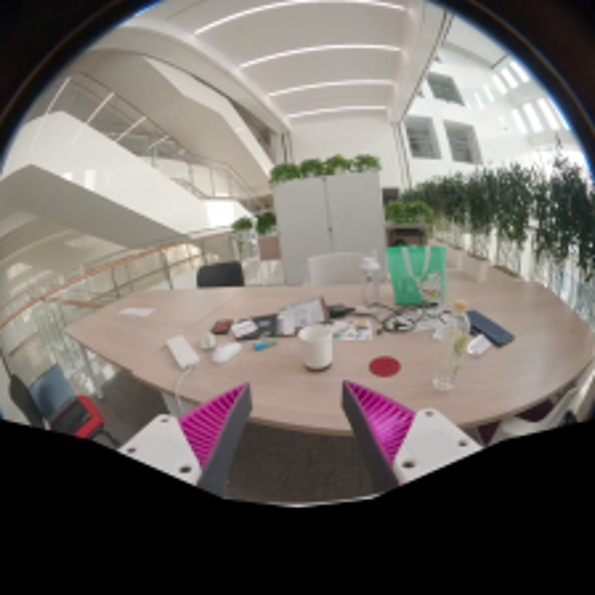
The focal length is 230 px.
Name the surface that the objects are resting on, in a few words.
A light wooden table
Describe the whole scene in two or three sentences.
A two-fingered gripper with pink ridged pads faces a wooden table holding a white cup, a red disc, bottles, a green bag, cables and other small items. Behind the table are chairs, a white cabinet topped with plants and a row of tall greenery. The space is a bright, modern interior with a staircase on the left and strip lights on the ceiling.
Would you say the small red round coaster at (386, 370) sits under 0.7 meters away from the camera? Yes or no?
Yes.
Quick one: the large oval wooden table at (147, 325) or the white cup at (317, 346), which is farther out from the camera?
The large oval wooden table.
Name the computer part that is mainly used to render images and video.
The graphics card (GPU)
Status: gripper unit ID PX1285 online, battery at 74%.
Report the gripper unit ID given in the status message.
The gripper unit ID is PX1285.
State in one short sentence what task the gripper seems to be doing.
The open gripper seems to be getting ready to pick up the white cup, perhaps to put it on the red disc.
